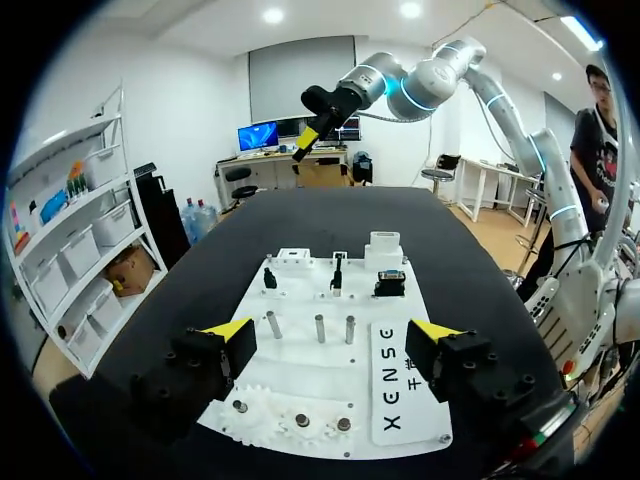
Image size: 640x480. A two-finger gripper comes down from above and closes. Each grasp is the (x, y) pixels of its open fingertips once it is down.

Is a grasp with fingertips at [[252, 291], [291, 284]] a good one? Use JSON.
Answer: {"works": true}

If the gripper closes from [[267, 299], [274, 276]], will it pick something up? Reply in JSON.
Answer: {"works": true}

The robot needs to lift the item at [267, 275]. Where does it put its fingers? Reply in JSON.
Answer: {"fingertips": [[255, 290], [287, 283]]}

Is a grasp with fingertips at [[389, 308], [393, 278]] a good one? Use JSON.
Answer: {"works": true}

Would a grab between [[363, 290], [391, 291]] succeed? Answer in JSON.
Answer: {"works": false, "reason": "finger_hits_object"}

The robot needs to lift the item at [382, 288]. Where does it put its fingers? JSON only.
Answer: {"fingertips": [[357, 290], [420, 294]]}

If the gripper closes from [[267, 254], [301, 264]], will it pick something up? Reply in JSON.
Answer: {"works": false, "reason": "finger_hits_object"}

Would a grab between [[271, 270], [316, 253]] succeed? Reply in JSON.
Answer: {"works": true}

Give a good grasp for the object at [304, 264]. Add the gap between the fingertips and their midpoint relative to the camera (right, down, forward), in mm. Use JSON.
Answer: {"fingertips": [[274, 263], [318, 260]], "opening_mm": 75, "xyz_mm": [-57, 30, 352]}

